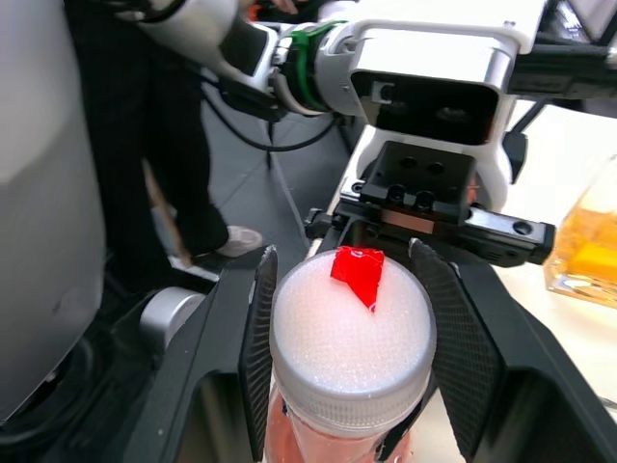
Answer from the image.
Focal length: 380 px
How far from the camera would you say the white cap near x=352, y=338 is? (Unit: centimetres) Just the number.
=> 7.9
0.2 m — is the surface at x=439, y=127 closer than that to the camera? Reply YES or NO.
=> YES
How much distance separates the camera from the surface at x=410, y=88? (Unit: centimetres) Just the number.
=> 10.1
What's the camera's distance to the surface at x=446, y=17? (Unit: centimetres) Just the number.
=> 9.6
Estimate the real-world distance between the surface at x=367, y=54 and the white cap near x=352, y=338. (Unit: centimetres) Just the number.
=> 7.3
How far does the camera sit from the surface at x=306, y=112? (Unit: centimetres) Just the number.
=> 31.3
